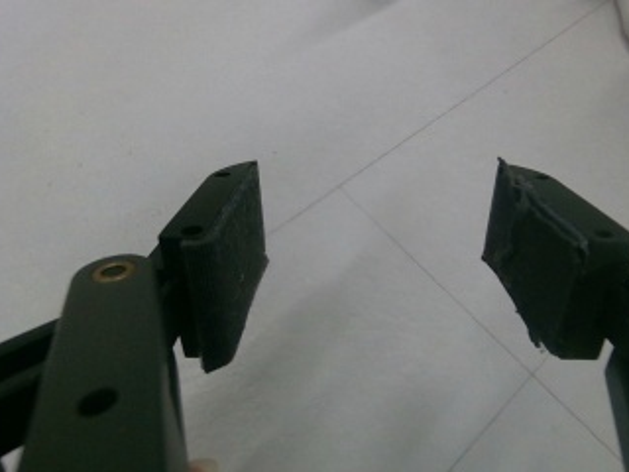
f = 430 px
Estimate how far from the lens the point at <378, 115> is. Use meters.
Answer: 0.181 m, roughly.
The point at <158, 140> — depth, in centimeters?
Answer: That's 17.4 cm.
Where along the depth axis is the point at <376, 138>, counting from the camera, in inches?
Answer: Estimated at 6.9 in.
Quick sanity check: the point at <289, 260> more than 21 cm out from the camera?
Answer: No.
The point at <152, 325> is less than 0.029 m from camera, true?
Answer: No.
